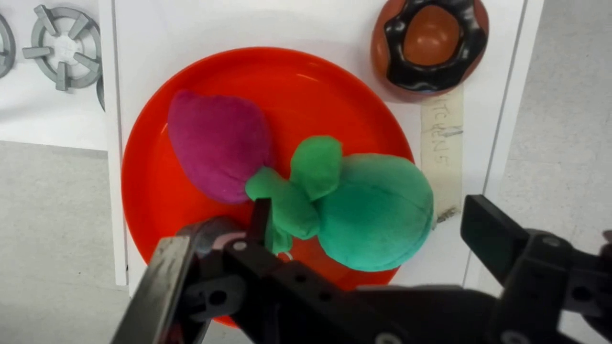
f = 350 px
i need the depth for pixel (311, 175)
roughly 17.5 centimeters

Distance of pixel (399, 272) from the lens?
roughly 24.8 centimeters

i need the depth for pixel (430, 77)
roughly 18.7 centimeters

